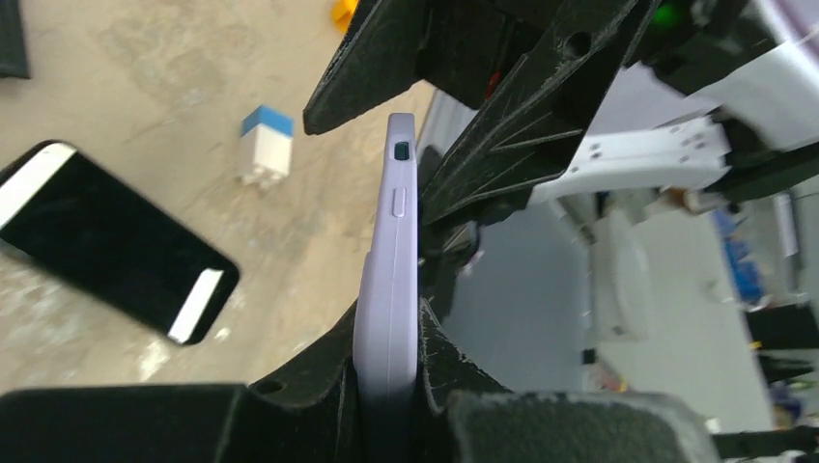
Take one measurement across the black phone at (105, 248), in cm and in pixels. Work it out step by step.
Real span ≈ 6.9 cm
Endpoints: (81, 288), (139, 194)
Span in the image = √((139 - 81)² + (288 - 194)²) = 110 px
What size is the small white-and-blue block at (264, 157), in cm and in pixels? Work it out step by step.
Real span ≈ 6.6 cm
Endpoints: (262, 186), (269, 108)
Span in the image = √((269 - 262)² + (186 - 108)²) = 78 px
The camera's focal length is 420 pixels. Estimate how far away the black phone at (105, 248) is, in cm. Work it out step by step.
Depth = focal length × real span / span in the image = 420 × 6.9 / 110 = 26.3 cm
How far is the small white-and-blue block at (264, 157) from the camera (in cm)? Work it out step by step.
Depth = focal length × real span / span in the image = 420 × 6.6 / 78 = 35.5 cm
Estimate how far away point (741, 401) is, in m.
1.86
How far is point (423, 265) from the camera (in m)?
0.49
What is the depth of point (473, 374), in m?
0.08
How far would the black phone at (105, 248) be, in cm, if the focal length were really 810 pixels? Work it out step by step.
Depth = focal length × real span / span in the image = 810 × 6.9 / 110 = 50.8 cm
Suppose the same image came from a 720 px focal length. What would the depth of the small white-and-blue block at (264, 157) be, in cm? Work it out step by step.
Depth = focal length × real span / span in the image = 720 × 6.6 / 78 = 60.9 cm
